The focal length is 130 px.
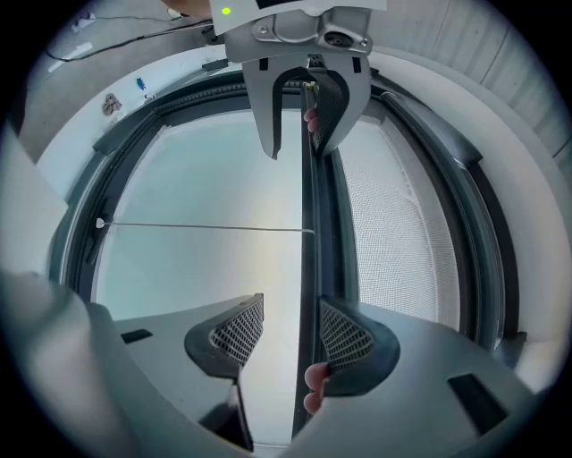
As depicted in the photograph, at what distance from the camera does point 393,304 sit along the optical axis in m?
0.16

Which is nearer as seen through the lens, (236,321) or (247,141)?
(236,321)

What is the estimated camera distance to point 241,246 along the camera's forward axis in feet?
0.62

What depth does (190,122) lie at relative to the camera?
32.5 cm

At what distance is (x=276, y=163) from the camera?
0.819 feet

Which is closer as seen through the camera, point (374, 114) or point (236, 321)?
point (236, 321)

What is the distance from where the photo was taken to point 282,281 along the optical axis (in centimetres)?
17.5

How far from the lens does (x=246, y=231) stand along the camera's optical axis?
19.9 cm

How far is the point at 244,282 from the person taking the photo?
0.568 feet

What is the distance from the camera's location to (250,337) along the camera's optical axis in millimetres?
84

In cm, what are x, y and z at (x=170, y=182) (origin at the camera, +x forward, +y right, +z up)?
(23.2, -26.3, 10.5)

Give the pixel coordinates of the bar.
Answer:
[310,258]

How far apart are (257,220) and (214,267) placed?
0.10 m

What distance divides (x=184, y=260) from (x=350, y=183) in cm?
31.9

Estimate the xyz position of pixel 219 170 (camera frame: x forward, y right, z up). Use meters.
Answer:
(0.242, -0.141, 0.120)

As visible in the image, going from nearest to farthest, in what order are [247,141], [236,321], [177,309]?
1. [236,321]
2. [177,309]
3. [247,141]

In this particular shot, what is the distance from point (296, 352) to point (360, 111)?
28.0cm

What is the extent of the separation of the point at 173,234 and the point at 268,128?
225 mm
